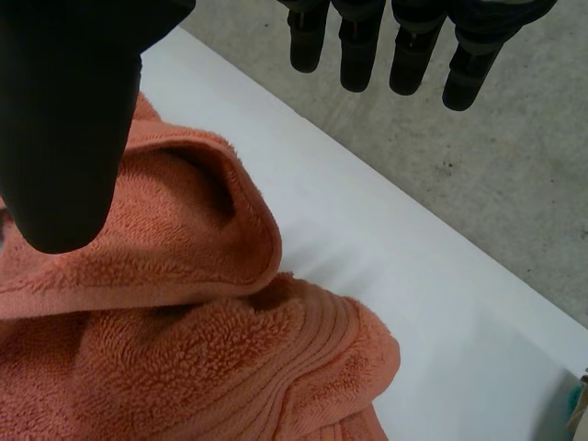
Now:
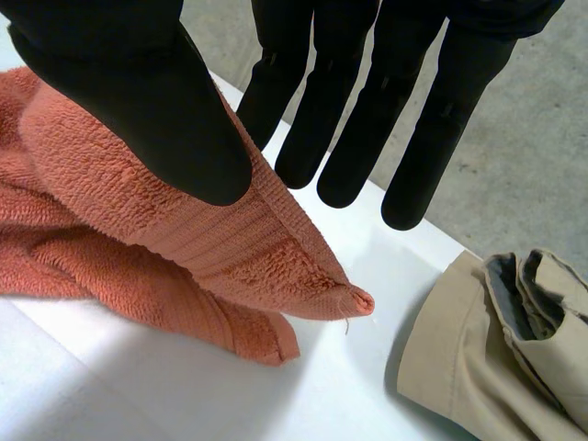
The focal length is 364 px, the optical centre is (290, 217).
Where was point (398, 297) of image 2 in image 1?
[518, 405]
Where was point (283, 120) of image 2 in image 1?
[371, 168]
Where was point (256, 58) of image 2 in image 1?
[347, 103]
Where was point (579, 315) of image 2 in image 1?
out of view
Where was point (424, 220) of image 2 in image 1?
[532, 289]
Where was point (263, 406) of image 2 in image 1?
out of view
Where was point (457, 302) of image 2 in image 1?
out of view
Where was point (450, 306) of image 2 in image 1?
out of view
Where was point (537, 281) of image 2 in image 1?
out of view
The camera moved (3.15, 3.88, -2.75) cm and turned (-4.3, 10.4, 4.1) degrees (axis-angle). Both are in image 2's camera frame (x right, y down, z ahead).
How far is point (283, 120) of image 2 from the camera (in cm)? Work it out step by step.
Same point in image 1: (371, 168)
Lens distortion: small
Corrected for the turn = (371, 168) rotated by (4.3, -10.4, -4.1) degrees = (300, 138)
Shift in y = 138 − 120 = 18 px
Pixels from centre = 138 − 217 = -79 px
Depth = (focal length × move down − pixels from centre × move ahead) ÷ shift = (364 × 3.88 − (-79) × (-2.75)) ÷ 18 = (1412.32 − 217.25) ÷ 18 = 1195.07 ÷ 18 = 66.4 cm
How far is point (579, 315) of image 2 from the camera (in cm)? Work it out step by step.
Same point in image 1: out of view, so can't triangulate
Depth by eye ≈ 21.0 cm
